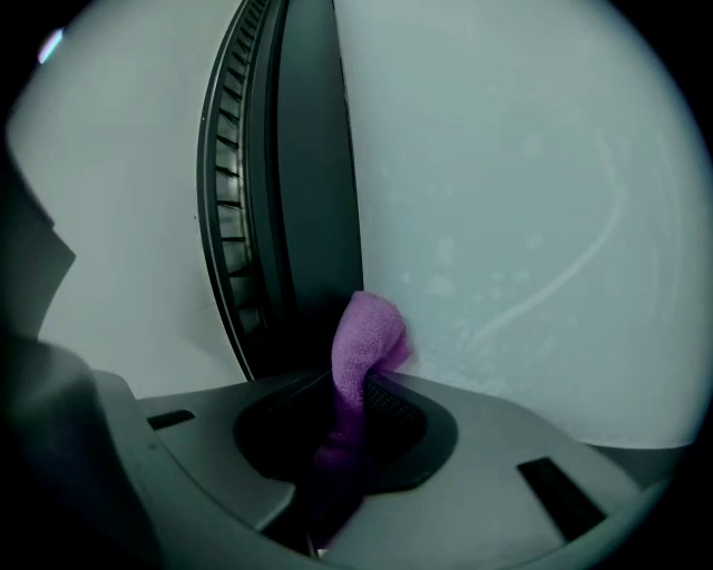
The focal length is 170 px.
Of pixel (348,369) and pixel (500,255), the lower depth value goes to pixel (500,255).
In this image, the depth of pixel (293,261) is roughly 10.1 centimeters.
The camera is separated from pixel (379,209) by 10.1 centimeters.
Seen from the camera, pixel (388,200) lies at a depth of 9.5 centimeters.
